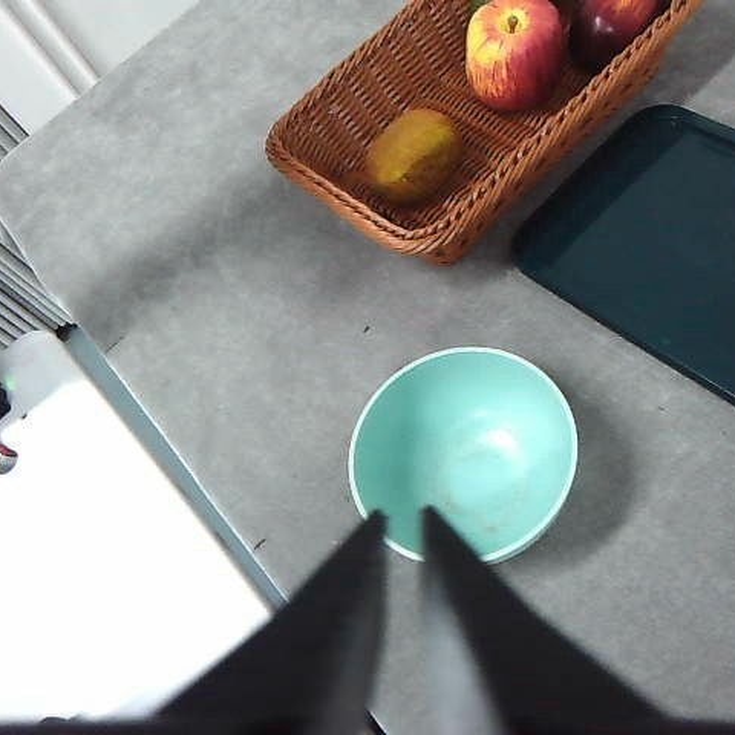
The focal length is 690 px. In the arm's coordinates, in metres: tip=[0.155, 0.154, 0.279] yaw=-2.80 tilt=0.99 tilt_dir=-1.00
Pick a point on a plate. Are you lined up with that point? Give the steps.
Plate: at (728, 261)
Where the gripper would land if lowered vertically: (575, 716)
Error right in the image ≈ 0.122 m
Error up in the image ≈ 0.240 m
Image right, in the arm's axes = (cos(yaw), sin(yaw)) = (cos(-2.80), sin(-2.80)) = (-0.942, -0.335)
Image up, in the arm's axes = (-sin(yaw), cos(yaw)) = (0.335, -0.942)
Move = error right × image right + error up × image up = 0.122 × (-0.942, -0.335) + 0.240 × (0.335, -0.942) = (-0.035, -0.267) m
New position = tip + move = (0.155, 0.154) + (-0.035, -0.267) = (0.120, -0.113) m
Length of the move = √((-0.035)² + (-0.267)²) = 0.269 m
Lined up (within 0.02 m)? 0.269 ≥ 0.02, so no
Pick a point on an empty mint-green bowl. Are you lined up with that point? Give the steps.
Empty mint-green bowl: at (463, 452)
Where the gripper would land if lowered vertically: (575, 716)
Error right in the image ≈ -0.046 m
Error up in the image ≈ 0.140 m
Image right, in the arm's axes = (cos(yaw), sin(yaw)) = (cos(-2.80), sin(-2.80)) = (-0.942, -0.335)
Image up, in the arm's axes = (-sin(yaw), cos(yaw)) = (0.335, -0.942)
Move = error right × image right + error up × image up = -0.046 × (-0.942, -0.335) + 0.140 × (0.335, -0.942) = (0.090, -0.116) m
New position = tip + move = (0.155, 0.154) + (0.090, -0.116) = (0.245, 0.038) m
Length of the move = √(0.090² + (-0.116)²) = 0.147 m
Lined up (within 0.02 m)? 0.147 ≥ 0.02, so no
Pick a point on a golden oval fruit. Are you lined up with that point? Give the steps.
Golden oval fruit: at (412, 153)
Where the gripper would land if lowered vertically: (575, 716)
Error right in the image ≈ -0.056 m
Error up in the image ≈ 0.335 m
Image right, in the arm's axes = (cos(yaw), sin(yaw)) = (cos(-2.80), sin(-2.80)) = (-0.942, -0.335)
Image up, in the arm's axes = (-sin(yaw), cos(yaw)) = (0.335, -0.942)
Move = error right × image right + error up × image up = -0.056 × (-0.942, -0.335) + 0.335 × (0.335, -0.942) = (0.165, -0.297) m
New position = tip + move = (0.155, 0.154) + (0.165, -0.297) = (0.320, -0.143) m
Length of the move = √(0.165² + (-0.297)²) = 0.340 m
Lined up (within 0.02 m)? 0.340 ≥ 0.02, so no
